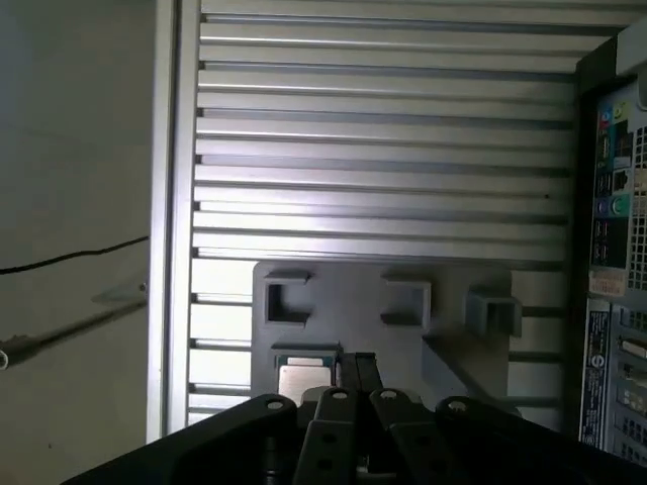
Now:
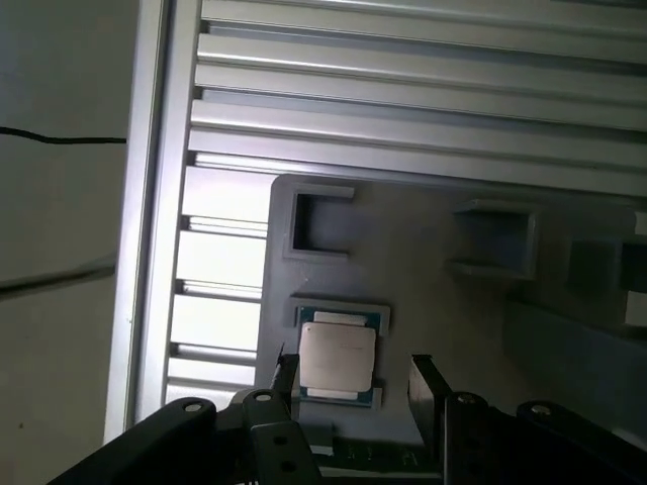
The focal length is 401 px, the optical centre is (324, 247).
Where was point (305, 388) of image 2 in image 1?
hidden
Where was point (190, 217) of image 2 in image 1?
[197, 294]
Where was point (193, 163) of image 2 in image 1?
[197, 255]
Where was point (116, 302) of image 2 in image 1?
[149, 357]
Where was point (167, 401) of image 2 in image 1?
[189, 425]
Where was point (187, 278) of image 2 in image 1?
[198, 337]
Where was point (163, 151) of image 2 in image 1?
[175, 248]
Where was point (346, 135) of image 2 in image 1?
[304, 230]
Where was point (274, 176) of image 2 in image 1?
[254, 262]
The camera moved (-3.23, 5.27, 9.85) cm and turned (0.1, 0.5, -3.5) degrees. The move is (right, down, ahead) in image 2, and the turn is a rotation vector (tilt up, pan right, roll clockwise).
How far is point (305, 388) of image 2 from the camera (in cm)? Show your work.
Match in image 1: hidden, so can't triangulate
Depth by eye ≈ 22.8 cm
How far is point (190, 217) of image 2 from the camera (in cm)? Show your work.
Match in image 1: (197, 294)
Lens distortion: small
With the camera's turn undone = (197, 294) rotated by (-0.1, -0.5, 3.5) degrees = (190, 287)
Disparity in y = 287 − 217 = 70 px
Pixels from centre = 287 − 247 = 40 px
Depth = (focal length × move down − pixels from centre × move ahead) ÷ disparity = (401 × 5.27 − 40 × 9.85) ÷ 70 = (2113.27 − 394) ÷ 70 = 1719.27 ÷ 70 = 24.6 cm
